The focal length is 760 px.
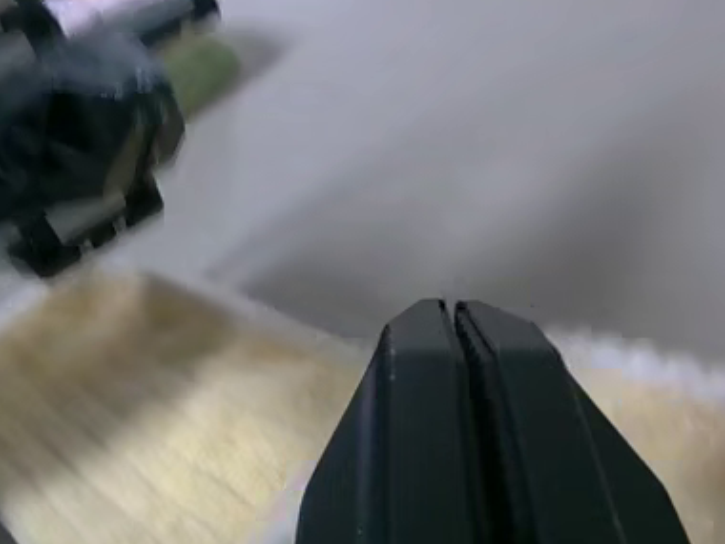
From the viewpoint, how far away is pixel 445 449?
0.066 metres

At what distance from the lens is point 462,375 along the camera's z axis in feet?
0.252

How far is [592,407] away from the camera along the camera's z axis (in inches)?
2.84

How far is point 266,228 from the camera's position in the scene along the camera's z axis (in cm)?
33.7

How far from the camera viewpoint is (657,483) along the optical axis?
67mm

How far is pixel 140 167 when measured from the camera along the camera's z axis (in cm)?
19.9

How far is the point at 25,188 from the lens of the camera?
0.194m

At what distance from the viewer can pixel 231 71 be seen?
0.504 meters

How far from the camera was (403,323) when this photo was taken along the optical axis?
0.087 meters
